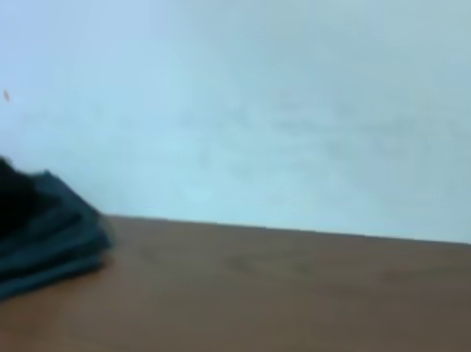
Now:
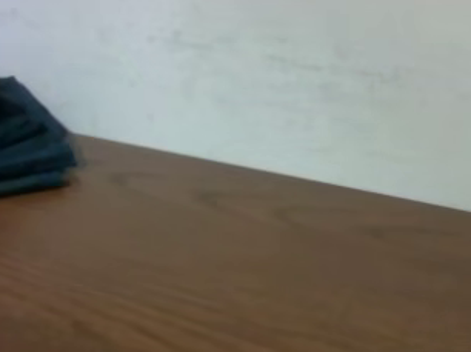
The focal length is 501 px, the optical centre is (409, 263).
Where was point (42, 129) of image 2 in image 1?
[77, 217]
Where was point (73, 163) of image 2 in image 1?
[107, 245]
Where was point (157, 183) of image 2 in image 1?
[186, 254]
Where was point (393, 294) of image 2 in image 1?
[418, 338]
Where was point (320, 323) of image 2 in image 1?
out of view
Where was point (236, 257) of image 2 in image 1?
[265, 318]
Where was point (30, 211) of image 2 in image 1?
[72, 296]
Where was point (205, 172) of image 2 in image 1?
[229, 238]
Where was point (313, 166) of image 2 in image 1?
[330, 219]
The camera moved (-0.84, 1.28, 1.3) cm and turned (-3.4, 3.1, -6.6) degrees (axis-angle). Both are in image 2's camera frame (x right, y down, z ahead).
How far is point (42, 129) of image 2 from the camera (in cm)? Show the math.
Match in image 1: (77, 217)
Lens distortion: too large to triangulate
Depth by eye ≈ 57.1 cm
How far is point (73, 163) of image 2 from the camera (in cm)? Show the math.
Match in image 1: (107, 245)
Lens distortion: too large to triangulate
Depth by eye ≈ 56.8 cm
